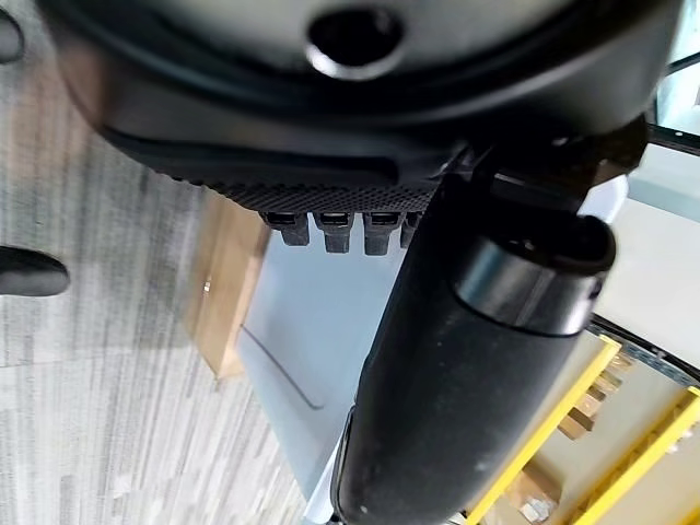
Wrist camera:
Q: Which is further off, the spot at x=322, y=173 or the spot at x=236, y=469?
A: spot at x=236, y=469
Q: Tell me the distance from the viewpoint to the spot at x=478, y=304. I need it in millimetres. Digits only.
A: 69
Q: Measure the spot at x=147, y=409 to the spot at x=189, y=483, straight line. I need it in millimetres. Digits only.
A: 385
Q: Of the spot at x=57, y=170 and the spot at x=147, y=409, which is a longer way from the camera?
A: spot at x=147, y=409
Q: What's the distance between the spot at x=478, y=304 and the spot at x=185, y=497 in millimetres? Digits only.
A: 1226
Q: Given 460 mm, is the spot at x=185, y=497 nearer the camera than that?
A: no
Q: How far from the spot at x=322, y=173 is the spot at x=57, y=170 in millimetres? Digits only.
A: 550
